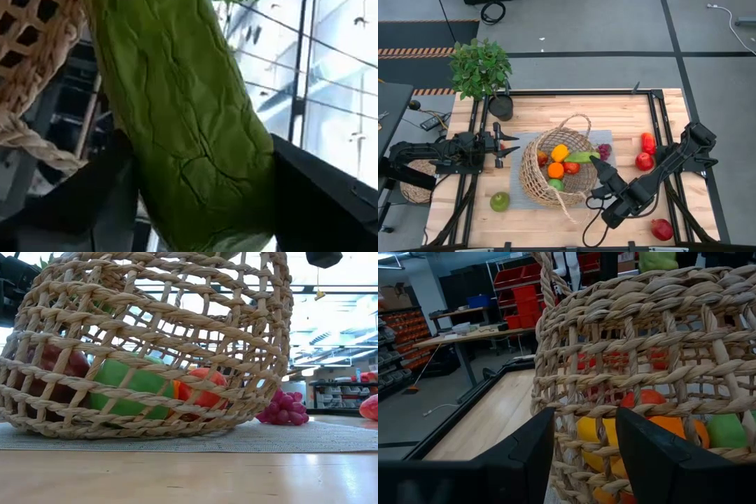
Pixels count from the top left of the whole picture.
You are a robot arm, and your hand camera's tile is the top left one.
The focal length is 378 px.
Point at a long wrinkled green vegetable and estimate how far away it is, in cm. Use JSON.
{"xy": [165, 70], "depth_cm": 9.7}
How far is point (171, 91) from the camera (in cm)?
9.5
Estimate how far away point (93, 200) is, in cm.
6.6
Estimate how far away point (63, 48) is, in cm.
25.4
